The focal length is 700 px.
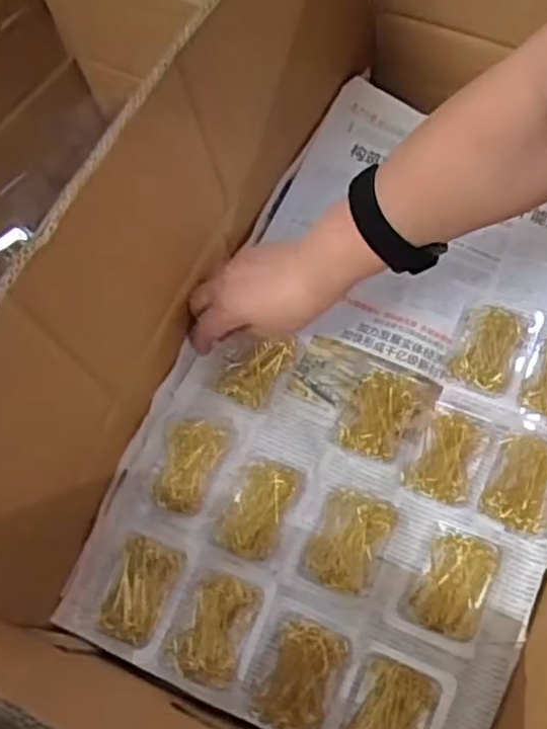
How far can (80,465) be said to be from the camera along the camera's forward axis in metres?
0.507

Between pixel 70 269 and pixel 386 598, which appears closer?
pixel 70 269

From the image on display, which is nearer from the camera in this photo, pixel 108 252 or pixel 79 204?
pixel 79 204

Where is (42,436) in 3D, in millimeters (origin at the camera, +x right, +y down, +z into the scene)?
(-141, 46, 463)

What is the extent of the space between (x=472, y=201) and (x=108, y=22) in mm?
682

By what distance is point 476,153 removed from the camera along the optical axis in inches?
14.05

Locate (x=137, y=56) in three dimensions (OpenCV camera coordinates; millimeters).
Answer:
(-169, -401, 959)

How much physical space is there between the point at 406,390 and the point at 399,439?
41 millimetres

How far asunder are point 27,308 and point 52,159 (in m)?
0.735

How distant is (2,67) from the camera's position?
3.827 feet

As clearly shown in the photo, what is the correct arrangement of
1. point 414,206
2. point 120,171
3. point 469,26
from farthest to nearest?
point 469,26, point 120,171, point 414,206

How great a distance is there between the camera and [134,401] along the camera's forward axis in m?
0.553

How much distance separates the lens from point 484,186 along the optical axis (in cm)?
37.2

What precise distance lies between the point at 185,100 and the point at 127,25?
48.5 centimetres

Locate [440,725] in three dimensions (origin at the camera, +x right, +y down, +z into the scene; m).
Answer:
(0.119, 0.254, 0.476)

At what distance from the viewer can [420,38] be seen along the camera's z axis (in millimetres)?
669

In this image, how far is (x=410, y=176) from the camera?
0.383 meters

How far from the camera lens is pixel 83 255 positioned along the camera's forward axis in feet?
1.424

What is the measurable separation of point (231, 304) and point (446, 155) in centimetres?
20.8

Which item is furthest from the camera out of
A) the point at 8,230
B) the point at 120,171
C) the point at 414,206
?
the point at 8,230

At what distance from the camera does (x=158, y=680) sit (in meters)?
0.517

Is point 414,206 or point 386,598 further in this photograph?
point 386,598

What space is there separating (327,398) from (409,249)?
0.185 m
